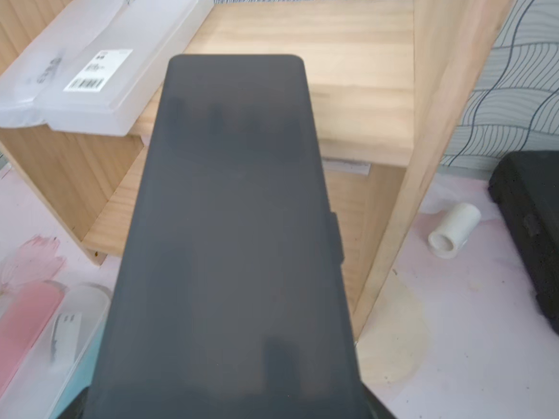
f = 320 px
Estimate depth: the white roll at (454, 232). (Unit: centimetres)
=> 44.6 cm.
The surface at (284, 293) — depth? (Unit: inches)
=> 3.6 in.
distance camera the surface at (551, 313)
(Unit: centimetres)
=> 42.6 cm.
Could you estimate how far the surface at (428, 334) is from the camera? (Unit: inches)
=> 16.7 in.
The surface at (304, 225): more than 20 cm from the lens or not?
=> Nope.
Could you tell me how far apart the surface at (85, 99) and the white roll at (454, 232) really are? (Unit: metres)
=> 0.433 m.
